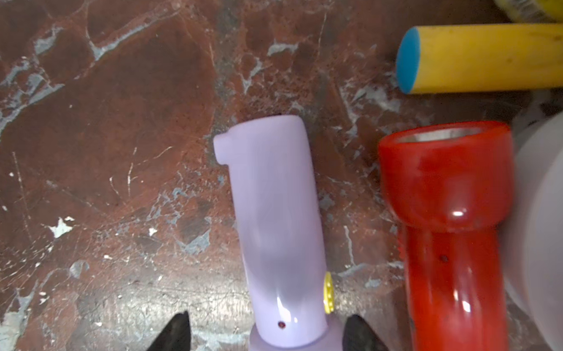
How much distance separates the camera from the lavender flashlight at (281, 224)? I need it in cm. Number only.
11.6
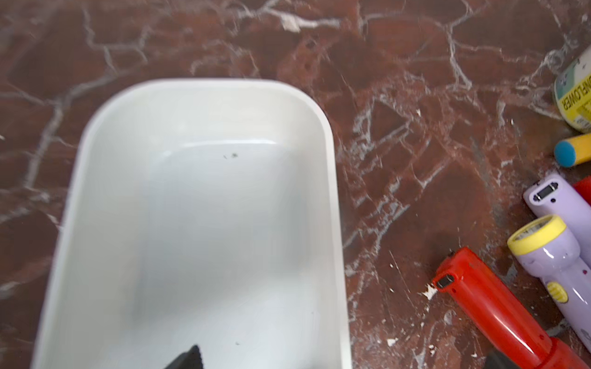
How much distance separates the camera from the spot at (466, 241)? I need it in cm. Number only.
26.3
